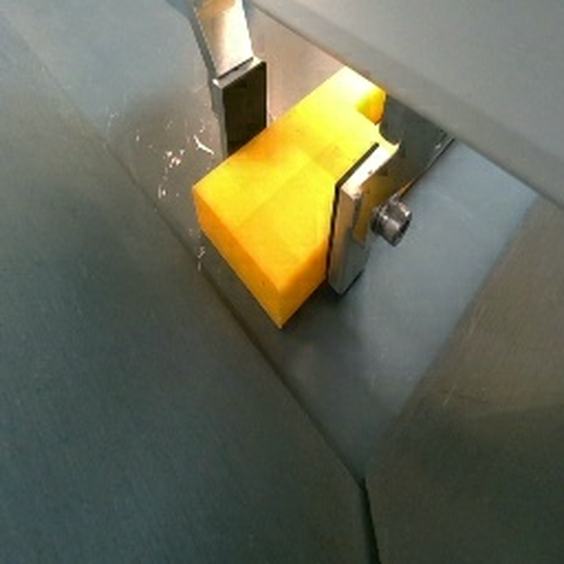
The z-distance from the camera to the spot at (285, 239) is 13.4 cm.
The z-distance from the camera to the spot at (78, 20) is 23.2 cm.
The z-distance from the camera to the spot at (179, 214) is 16.0 cm.
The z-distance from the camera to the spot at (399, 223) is 11.7 cm.
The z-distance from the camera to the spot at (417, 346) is 13.2 cm.
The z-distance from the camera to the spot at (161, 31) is 22.6 cm.
